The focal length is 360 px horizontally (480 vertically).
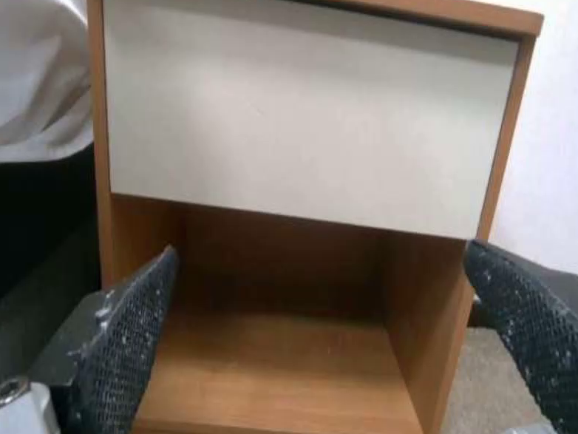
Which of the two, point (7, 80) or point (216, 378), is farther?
point (216, 378)

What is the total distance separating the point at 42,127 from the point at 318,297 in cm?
46.6

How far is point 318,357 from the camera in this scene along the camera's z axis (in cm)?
54.6

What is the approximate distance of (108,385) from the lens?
83mm

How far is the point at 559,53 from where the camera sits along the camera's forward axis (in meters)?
0.652

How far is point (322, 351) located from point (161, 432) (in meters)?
0.243

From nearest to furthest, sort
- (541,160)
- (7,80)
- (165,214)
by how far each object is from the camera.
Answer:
(7,80) → (165,214) → (541,160)

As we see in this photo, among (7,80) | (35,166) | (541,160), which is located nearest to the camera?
(7,80)

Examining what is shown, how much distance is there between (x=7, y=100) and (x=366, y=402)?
46.8 centimetres

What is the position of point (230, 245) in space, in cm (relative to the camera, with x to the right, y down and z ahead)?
(-11.1, 4.1, 68.8)

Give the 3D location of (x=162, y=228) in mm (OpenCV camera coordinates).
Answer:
(-188, 13, 538)

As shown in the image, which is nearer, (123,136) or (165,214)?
(123,136)

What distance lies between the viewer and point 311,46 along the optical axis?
12.71 inches

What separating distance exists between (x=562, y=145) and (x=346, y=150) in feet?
1.967

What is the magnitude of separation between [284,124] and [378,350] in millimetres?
354

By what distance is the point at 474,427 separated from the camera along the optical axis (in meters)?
0.573

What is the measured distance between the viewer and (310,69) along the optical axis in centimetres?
32.8

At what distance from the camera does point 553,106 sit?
2.229 feet

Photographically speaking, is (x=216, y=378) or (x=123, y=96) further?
(x=216, y=378)

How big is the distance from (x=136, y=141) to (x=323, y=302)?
0.412 m

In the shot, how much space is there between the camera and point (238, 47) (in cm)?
32.2

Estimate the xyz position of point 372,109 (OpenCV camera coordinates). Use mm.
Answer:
(78, -75, 338)

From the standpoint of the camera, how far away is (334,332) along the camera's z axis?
59.7cm
